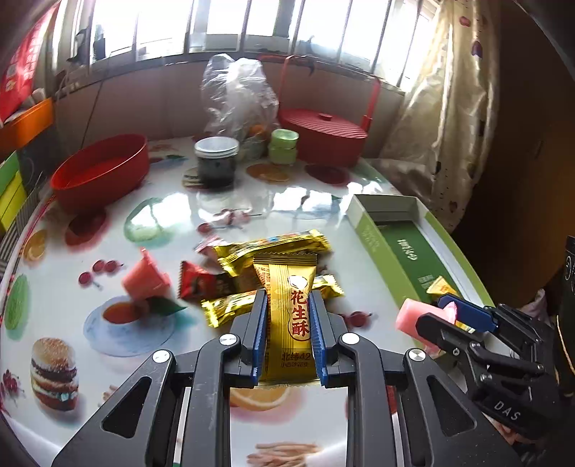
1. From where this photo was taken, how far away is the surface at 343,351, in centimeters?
7.5 centimetres
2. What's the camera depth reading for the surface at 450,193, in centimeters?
56.3 centimetres
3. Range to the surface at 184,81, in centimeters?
39.4 centimetres
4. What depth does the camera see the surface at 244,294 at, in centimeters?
19.0 centimetres
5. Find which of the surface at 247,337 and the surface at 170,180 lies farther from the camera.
the surface at 170,180
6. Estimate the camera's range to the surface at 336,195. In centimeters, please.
36.7 centimetres
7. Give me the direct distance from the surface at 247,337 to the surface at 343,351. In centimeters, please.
3.8 centimetres
